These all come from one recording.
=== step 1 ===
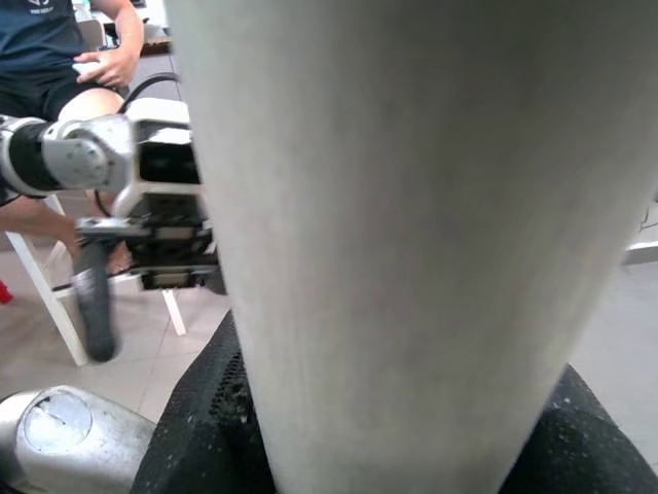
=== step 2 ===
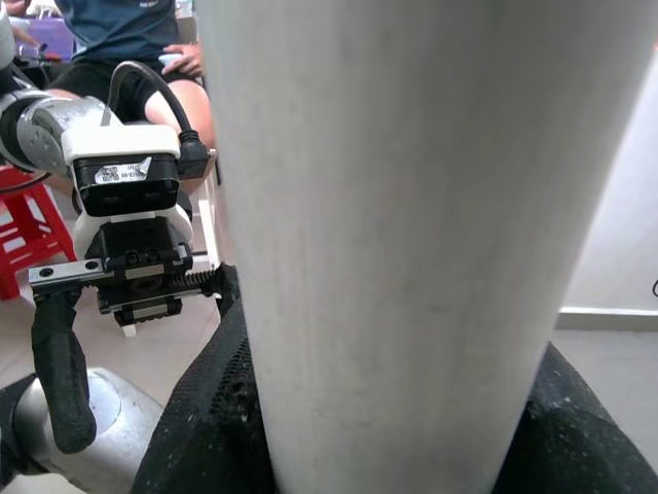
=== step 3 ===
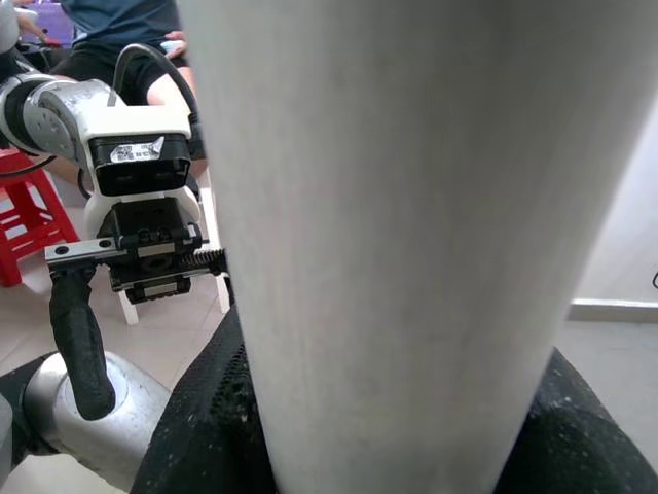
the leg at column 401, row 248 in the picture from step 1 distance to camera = 4.6 centimetres.
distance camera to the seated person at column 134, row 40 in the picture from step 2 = 97.2 centimetres.
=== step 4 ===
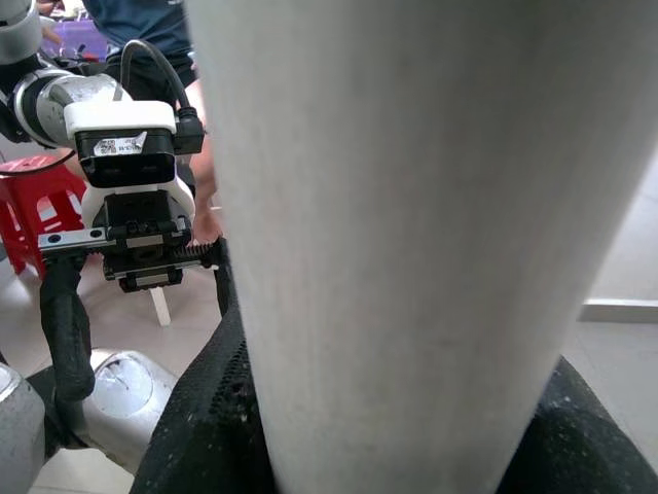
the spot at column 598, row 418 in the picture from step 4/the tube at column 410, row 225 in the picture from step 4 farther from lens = The spot at column 598, row 418 in the picture from step 4.
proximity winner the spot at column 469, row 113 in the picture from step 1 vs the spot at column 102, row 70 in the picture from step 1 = The spot at column 469, row 113 in the picture from step 1.
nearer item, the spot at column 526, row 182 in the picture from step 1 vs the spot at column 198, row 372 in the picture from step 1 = The spot at column 526, row 182 in the picture from step 1.
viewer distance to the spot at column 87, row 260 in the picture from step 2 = 21.0 centimetres.
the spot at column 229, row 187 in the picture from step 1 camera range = 5.0 centimetres.
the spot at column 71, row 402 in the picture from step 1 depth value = 34.3 centimetres.
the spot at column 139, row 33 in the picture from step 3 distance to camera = 95.3 centimetres.
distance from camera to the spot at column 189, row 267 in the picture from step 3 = 23.0 centimetres.
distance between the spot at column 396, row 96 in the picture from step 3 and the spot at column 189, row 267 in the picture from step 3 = 21.0 centimetres.
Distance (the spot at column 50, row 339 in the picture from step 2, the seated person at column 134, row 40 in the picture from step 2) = 100.2 centimetres.
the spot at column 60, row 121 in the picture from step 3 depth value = 28.3 centimetres.
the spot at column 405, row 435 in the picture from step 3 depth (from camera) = 5.9 centimetres.
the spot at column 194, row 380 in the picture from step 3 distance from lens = 6.6 centimetres.
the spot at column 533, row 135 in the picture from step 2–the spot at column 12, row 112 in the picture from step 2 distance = 39.9 centimetres.
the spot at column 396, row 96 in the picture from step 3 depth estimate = 3.9 centimetres.
